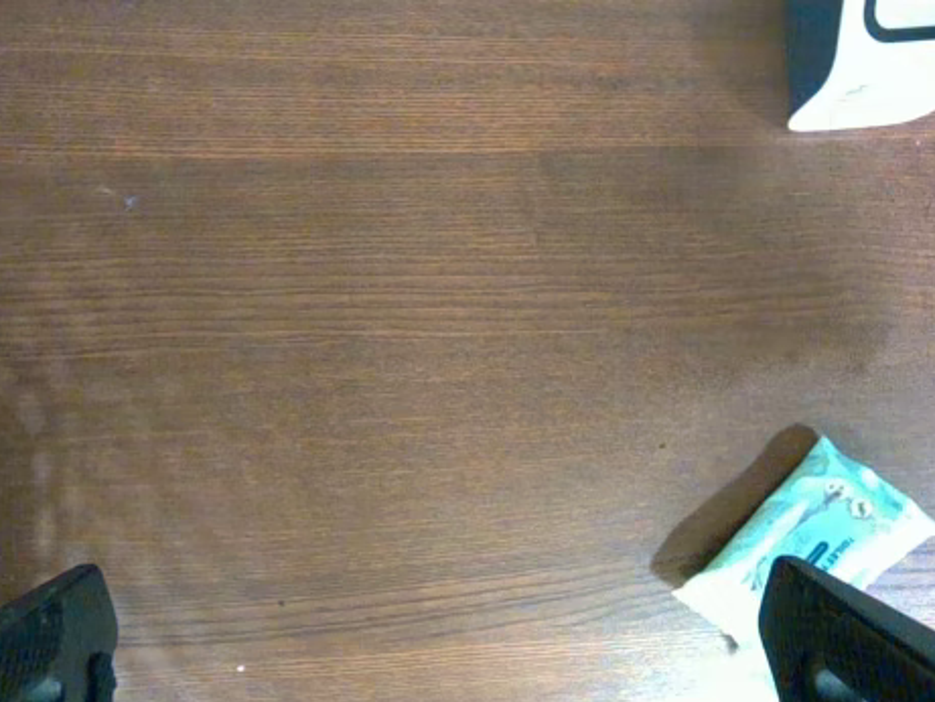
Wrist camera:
How far is it from the fingertips to the packet at <838, 520> in inches? Roughly is fine. Number only. Answer: 14
